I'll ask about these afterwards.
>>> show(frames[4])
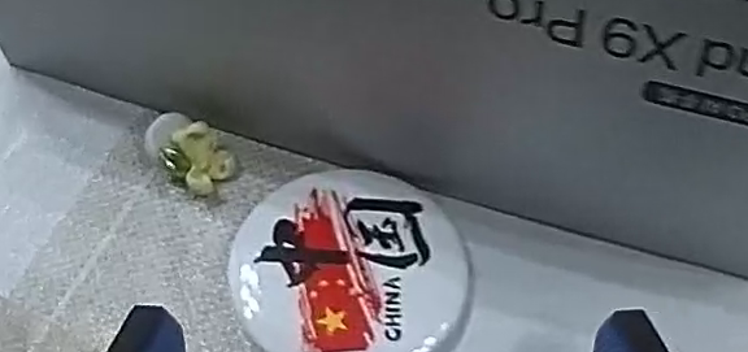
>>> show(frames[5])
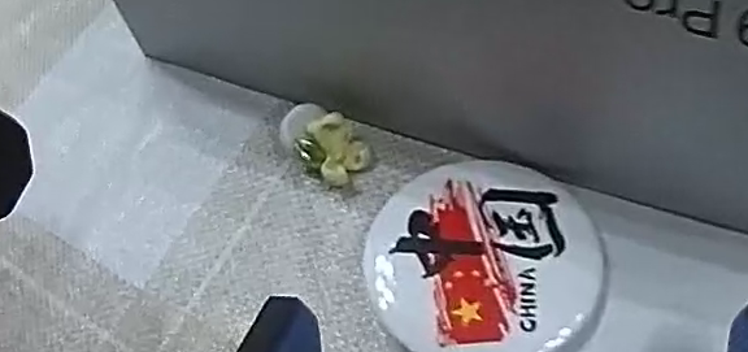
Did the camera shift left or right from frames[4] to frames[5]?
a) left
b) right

a

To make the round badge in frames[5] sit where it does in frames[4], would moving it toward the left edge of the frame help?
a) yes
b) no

a

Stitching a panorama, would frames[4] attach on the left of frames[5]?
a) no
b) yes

a

